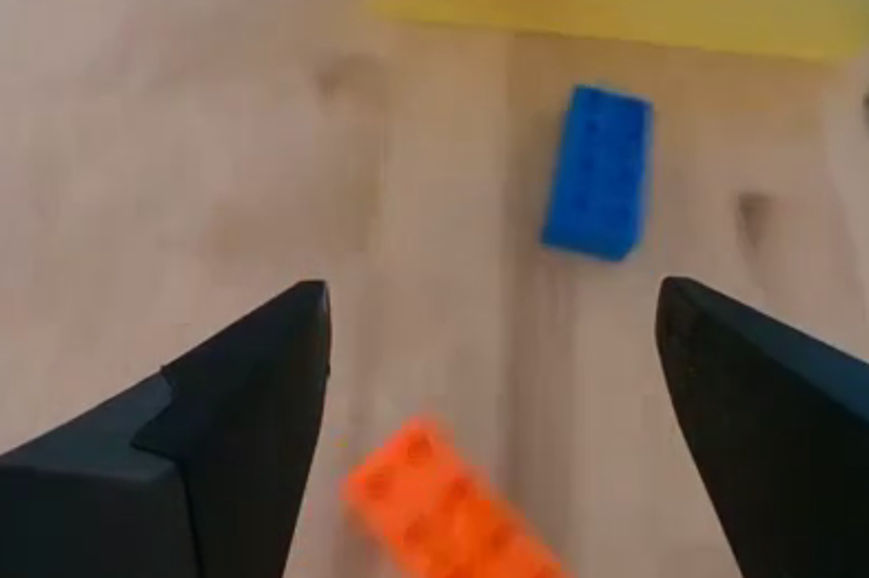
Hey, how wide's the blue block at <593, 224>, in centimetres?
3.2
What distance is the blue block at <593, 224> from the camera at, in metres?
0.245
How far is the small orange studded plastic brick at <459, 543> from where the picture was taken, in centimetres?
19.2
